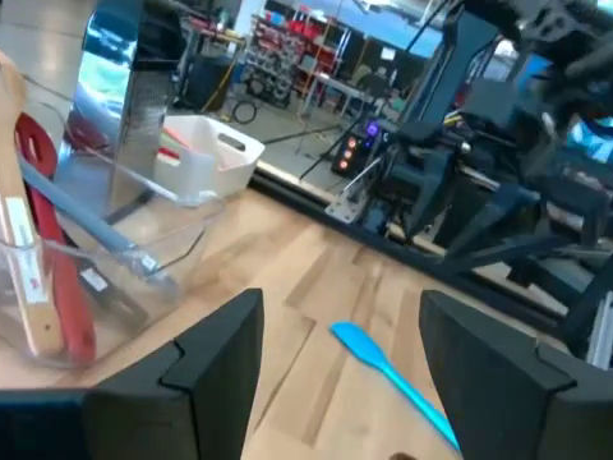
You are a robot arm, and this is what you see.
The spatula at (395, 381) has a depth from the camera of 40.5 cm.
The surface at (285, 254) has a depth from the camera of 56.0 cm.
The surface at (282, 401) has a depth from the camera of 33.1 cm.
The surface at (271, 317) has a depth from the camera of 42.6 cm.
